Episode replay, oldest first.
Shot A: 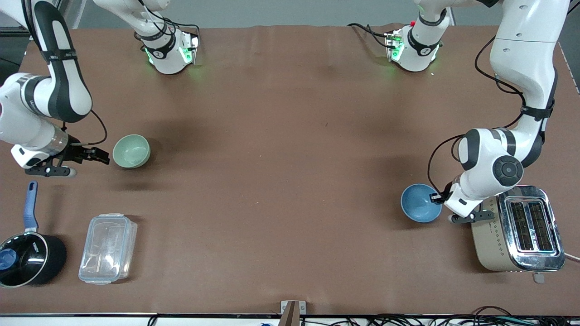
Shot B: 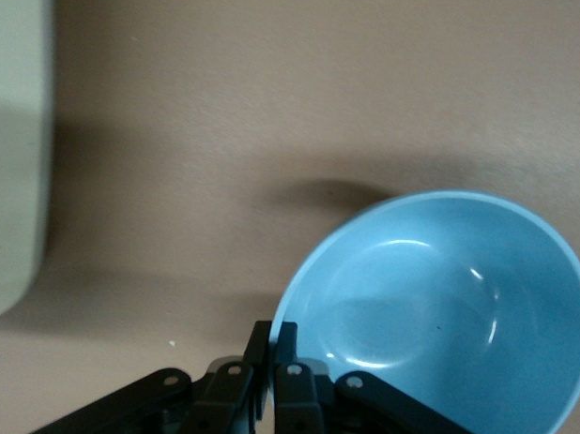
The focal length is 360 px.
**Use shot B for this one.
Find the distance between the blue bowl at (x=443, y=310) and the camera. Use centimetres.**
Close to 17.5 cm.

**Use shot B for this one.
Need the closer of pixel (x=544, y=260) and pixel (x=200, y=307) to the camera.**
It's pixel (x=544, y=260).

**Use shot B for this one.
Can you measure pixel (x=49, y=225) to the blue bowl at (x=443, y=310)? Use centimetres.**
20.8 cm or so.

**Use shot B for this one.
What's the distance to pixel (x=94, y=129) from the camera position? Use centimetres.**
18.5 cm or so.

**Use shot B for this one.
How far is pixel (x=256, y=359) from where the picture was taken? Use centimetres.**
Roughly 12.8 cm.

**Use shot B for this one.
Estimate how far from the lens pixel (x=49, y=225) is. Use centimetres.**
19.4 cm from the camera.

